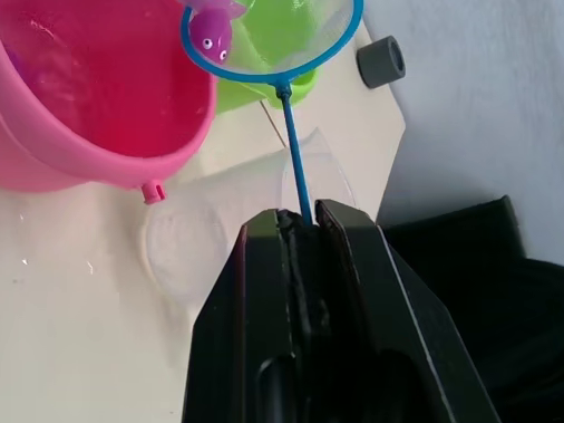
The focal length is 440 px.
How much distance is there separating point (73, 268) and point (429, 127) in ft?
2.397

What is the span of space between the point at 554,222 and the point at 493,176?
6.24 inches

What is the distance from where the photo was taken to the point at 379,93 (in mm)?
692

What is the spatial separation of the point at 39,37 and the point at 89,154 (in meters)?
0.104

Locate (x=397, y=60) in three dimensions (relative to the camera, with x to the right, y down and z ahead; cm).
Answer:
(17.2, -22.6, 64.9)

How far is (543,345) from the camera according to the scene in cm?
83.7

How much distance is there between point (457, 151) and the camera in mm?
828

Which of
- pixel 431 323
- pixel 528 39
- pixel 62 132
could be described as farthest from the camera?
pixel 528 39

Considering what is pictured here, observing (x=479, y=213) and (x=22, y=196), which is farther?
(x=479, y=213)

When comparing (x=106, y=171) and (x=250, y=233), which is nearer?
(x=250, y=233)

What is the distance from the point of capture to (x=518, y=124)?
75.9cm

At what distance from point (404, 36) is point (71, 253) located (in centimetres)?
66.6

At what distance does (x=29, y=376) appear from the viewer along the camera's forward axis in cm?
19.5

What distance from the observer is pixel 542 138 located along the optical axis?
76.3 centimetres

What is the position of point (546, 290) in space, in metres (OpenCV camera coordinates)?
(0.499, 0.149, 0.828)

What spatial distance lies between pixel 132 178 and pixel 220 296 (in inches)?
4.82

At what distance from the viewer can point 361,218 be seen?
3.08 inches

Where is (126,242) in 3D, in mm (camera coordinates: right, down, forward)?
(-91, 18, 251)

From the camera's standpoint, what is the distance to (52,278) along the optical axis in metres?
0.213

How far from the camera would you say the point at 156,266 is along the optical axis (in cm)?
26.1

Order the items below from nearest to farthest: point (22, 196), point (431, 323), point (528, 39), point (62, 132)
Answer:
point (431, 323) → point (62, 132) → point (22, 196) → point (528, 39)
